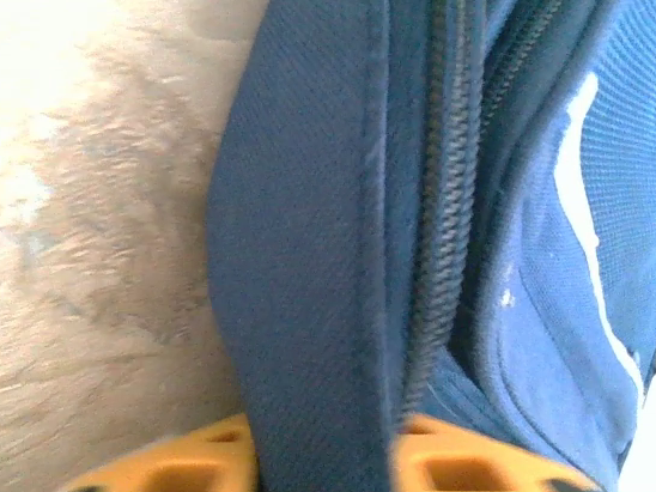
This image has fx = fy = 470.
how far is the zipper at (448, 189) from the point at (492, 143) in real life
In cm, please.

3.7 centimeters

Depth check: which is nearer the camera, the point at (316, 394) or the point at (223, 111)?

The point at (316, 394)

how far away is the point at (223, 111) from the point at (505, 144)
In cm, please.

6.0 centimeters

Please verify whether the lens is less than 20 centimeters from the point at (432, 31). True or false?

True

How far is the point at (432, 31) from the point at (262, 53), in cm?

2.7 centimeters

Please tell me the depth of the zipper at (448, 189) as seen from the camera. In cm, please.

7.1 centimeters

